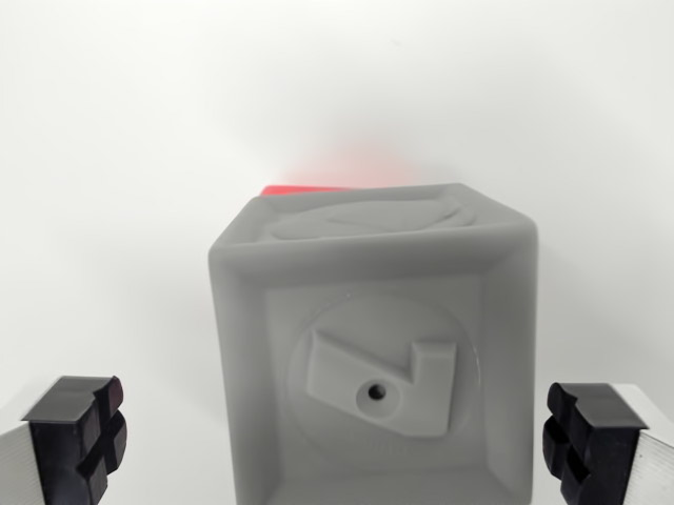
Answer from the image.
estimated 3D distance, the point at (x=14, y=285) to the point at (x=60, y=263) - 2.0 cm
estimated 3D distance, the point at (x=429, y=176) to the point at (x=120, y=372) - 13.7 cm
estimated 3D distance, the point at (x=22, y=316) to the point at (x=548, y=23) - 20.9 cm
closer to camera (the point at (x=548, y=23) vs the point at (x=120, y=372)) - the point at (x=548, y=23)
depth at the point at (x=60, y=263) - 19.3 cm
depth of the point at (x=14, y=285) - 19.5 cm
